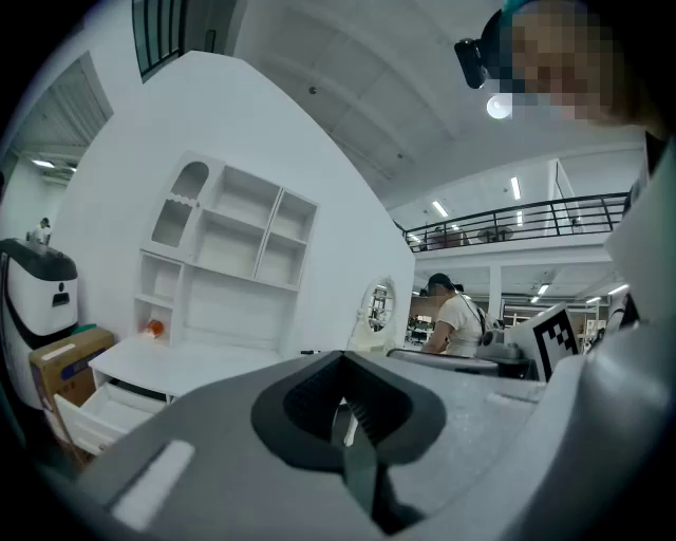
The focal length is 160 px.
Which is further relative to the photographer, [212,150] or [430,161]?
[430,161]

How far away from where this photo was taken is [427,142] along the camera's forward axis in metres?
3.452

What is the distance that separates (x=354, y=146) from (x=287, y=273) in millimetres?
4769

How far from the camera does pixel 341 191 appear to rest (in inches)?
58.43

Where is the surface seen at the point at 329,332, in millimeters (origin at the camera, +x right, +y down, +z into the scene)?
(-100, 533, 1361)

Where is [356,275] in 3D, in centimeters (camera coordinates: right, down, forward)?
(15.8, 3.1, 155.4)

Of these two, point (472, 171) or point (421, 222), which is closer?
point (472, 171)

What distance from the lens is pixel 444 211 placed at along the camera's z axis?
5.274 meters

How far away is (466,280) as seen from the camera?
15.454 feet

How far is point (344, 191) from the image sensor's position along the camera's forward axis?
1.508m

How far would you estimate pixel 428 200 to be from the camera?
16.351ft

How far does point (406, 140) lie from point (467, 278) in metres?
4.663

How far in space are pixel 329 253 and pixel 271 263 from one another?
0.488m

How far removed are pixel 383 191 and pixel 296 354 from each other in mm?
5499

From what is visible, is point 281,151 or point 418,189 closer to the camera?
point 281,151

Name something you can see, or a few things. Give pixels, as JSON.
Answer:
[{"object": "desk", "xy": [184, 366]}]

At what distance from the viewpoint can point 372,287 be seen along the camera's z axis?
1.639 meters

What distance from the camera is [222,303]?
93.1 cm
